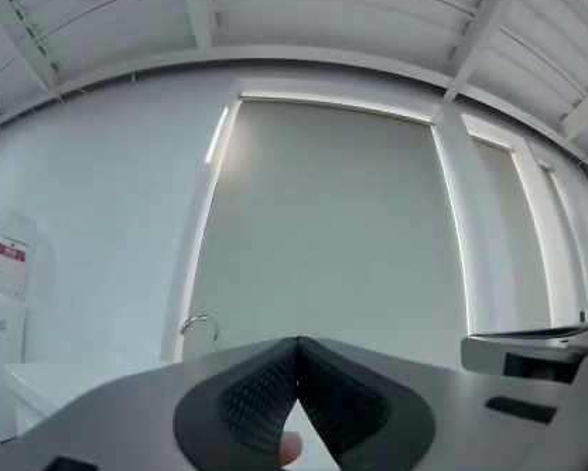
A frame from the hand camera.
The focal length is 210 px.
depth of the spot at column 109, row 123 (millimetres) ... 1179
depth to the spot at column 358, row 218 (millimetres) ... 1128
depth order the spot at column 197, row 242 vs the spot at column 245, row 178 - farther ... spot at column 245, row 178
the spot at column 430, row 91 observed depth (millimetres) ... 1365
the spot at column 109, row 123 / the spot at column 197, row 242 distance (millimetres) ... 1232
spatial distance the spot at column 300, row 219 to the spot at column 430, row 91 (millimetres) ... 1556
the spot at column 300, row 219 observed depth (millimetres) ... 1116
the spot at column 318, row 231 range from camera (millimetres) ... 1097
